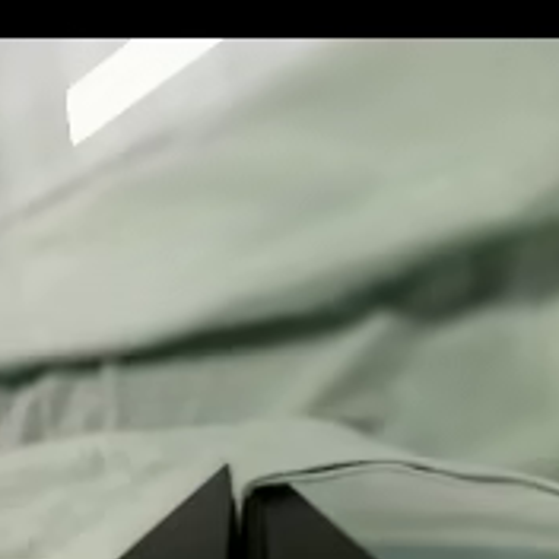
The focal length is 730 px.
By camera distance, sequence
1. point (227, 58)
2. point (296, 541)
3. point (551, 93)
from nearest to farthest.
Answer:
point (296, 541), point (551, 93), point (227, 58)

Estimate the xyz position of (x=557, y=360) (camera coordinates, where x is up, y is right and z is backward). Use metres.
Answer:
(-0.028, 0.094, -0.252)

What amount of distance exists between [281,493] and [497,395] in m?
0.125

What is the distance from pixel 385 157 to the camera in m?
0.294

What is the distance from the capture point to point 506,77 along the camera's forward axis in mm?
264

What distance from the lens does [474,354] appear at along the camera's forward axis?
0.272 meters

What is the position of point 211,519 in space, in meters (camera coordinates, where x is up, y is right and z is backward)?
(-0.051, -0.014, -0.150)

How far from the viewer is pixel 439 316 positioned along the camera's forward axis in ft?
0.917

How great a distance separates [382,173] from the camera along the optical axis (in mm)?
294

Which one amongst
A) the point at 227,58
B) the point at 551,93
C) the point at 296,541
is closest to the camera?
the point at 296,541

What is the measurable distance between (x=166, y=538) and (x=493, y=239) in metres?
0.171

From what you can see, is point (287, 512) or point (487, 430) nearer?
point (287, 512)

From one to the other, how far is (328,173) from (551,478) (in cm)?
14.6

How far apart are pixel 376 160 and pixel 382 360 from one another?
0.079 metres

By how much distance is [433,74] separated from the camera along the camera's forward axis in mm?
281

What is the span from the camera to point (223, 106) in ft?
1.141

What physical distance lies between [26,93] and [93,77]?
0.070m

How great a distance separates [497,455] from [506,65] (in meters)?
0.137

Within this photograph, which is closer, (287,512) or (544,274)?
(287,512)

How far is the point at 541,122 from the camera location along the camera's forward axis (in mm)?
256

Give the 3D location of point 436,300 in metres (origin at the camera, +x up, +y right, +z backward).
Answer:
(-0.008, 0.059, -0.280)

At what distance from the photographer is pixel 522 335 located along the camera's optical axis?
10.28 inches
